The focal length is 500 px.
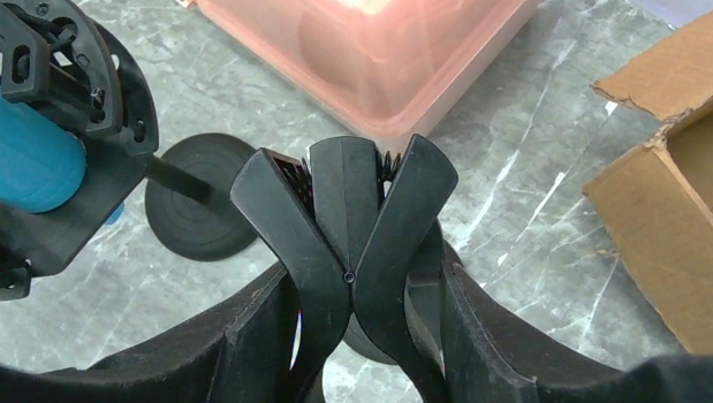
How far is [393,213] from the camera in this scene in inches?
4.79

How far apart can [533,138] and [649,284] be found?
157 millimetres

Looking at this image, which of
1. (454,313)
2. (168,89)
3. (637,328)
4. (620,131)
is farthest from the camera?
(168,89)

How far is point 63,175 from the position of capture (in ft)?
0.586

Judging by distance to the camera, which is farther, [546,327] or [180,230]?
[180,230]

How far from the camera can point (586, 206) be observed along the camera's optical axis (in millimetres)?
385

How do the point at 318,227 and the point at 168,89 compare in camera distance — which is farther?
the point at 168,89

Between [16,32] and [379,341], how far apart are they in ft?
0.422

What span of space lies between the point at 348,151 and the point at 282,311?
0.042 m

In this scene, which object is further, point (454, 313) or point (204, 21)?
point (204, 21)

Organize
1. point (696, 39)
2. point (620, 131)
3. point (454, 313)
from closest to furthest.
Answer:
point (454, 313) < point (696, 39) < point (620, 131)

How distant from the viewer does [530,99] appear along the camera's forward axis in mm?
411

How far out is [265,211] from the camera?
123 mm

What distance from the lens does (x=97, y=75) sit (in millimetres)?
157

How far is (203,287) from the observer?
423mm

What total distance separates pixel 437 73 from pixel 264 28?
11.0cm

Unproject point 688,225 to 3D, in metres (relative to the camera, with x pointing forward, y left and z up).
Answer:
(0.253, -0.176, -0.013)

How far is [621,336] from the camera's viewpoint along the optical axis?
1.181 feet

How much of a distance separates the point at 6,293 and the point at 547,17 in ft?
1.393

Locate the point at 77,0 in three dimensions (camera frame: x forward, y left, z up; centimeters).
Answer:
(51.0, 27.4, 19.8)

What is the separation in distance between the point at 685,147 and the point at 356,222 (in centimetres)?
36.5

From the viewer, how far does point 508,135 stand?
40.8 cm

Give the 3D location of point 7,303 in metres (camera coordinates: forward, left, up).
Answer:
(0.449, 0.302, -0.089)
